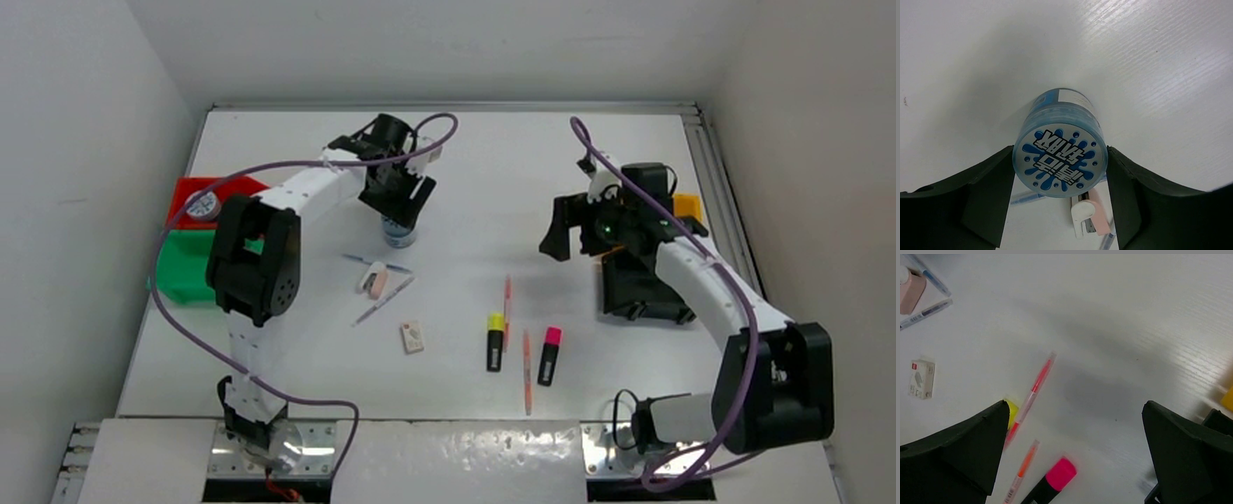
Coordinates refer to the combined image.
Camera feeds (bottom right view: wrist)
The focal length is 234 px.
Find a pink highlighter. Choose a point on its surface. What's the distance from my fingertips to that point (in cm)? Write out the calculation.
Where the fingertips would meet: at (1075, 405), depth ≈ 14.9 cm
Pink highlighter: at (1049, 484), depth ≈ 28.3 cm
Forward = object depth − fingertip depth = 28.3 − 14.9 = 13.4 cm
Right of the fingertips ≈ -3.5 cm
Down from the fingertips ≈ 11.6 cm
Straight-line distance = √(forward² + right² + down²) = √(13.4² + (-3.5)² + 11.6²) = 18.1 cm
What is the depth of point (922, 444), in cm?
8.1
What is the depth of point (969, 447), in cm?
9.3
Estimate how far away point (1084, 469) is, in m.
0.283
